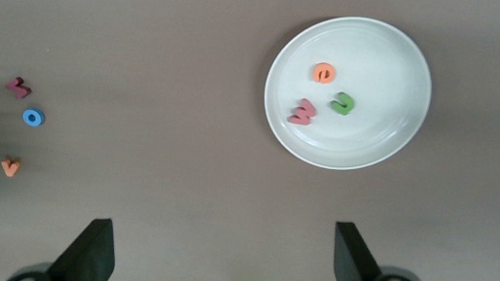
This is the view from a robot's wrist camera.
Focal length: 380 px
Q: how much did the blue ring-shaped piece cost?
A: Can't tell from the photo.
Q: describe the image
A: A top-down view of a grey-brown surface with small colourful letter-like pieces, three on a white plate and three at the left, and two black gripper fingers at the bottom.
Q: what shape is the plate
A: Round.
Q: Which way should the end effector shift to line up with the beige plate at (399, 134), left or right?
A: Pretty sure it's right.
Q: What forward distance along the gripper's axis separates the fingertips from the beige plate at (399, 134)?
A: Close to 12.1 inches.
